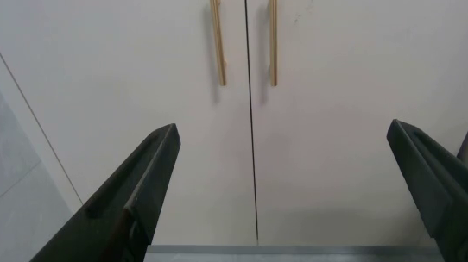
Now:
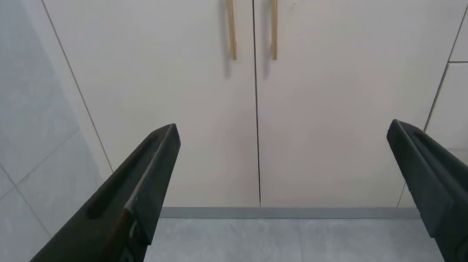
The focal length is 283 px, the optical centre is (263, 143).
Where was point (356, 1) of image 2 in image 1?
[378, 12]
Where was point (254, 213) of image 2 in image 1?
[251, 247]
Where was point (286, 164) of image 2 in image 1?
[287, 200]
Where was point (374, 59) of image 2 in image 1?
[398, 83]
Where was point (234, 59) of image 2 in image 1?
[223, 84]
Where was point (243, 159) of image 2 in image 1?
[237, 194]
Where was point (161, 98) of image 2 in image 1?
[136, 128]
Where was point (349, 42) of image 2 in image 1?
[367, 63]
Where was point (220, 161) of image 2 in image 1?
[210, 197]
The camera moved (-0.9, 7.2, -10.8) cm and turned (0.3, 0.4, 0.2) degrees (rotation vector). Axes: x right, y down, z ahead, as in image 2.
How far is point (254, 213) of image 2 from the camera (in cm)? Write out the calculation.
Same point in image 1: (251, 247)
Lens distortion: small
Corrected for the turn = (251, 247) rotated by (-0.3, -0.4, -0.2) degrees = (249, 249)
Disparity in y = 249 - 213 = 36 px
Pixels from centre = 249 - 143 = 106 px
Depth = (focal length * move down - pixels from centre * move ahead) / disparity = (283 * 7.2 - 106 * (-10.8)) / 36 = (2037.6 - (-1144.8)) / 36 = 3182.4 / 36 = 88.4 cm
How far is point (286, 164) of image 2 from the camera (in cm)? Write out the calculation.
Same point in image 1: (287, 200)
Lens distortion: small
Corrected for the turn = (287, 200) rotated by (-0.3, -0.4, -0.2) degrees = (285, 201)
Disparity in y = 201 - 164 = 37 px
Pixels from centre = 201 - 143 = 58 px
Depth = (focal length * move down - pixels from centre * move ahead) / disparity = (283 * 7.2 - 58 * (-10.8)) / 37 = (2037.6 - (-626.4)) / 37 = 2664 / 37 = 72.0 cm
